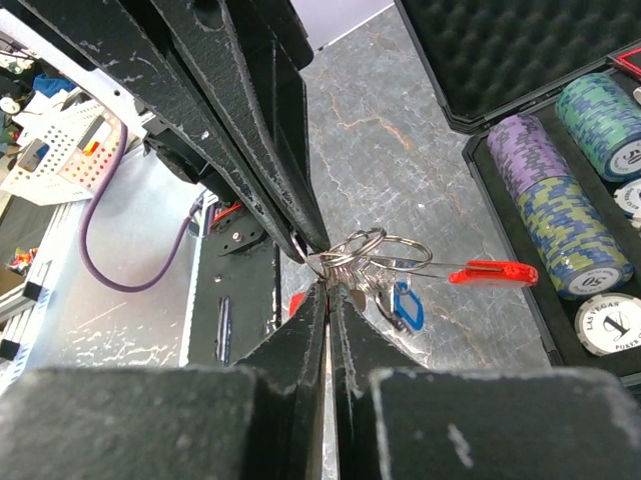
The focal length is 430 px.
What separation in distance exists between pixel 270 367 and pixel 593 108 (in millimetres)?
283

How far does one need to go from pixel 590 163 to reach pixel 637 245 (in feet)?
0.22

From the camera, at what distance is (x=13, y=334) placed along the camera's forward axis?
0.73 metres

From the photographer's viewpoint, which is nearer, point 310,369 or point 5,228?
point 310,369

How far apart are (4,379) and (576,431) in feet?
2.73

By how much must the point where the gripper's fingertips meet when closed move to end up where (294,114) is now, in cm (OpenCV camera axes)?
(-1.2, -6.5, 1.7)

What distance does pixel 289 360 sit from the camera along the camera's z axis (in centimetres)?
8.2

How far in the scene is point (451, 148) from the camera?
41.4cm

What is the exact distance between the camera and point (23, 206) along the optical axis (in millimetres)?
4045

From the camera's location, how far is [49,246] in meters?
0.85

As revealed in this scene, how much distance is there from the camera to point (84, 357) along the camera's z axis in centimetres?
57.5

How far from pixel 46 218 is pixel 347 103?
3.69 meters

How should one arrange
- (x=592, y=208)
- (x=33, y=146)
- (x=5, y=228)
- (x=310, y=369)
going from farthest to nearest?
(x=5, y=228)
(x=33, y=146)
(x=592, y=208)
(x=310, y=369)

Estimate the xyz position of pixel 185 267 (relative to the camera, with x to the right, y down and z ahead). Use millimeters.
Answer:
(-171, 35, 554)

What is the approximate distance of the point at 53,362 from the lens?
2.017ft

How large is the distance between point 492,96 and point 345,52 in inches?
12.85

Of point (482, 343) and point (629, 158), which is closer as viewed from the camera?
point (629, 158)

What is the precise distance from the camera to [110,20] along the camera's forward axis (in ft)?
0.39

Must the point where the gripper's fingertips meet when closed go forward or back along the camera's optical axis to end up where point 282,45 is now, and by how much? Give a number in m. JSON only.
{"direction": "forward", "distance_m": 0.019}

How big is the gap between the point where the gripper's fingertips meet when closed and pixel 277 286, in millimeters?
305

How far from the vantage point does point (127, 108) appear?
1.410 ft

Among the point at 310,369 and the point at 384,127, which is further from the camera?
the point at 384,127

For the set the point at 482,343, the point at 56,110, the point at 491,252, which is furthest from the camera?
the point at 56,110

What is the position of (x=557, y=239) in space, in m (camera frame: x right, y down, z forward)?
(0.134, 0.000, 0.240)

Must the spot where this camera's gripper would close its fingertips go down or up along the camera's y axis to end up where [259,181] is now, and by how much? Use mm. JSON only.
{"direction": "up", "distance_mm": 36}

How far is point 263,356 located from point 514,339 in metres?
0.26

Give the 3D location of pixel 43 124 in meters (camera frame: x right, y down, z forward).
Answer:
(-0.789, -0.330, 1.248)
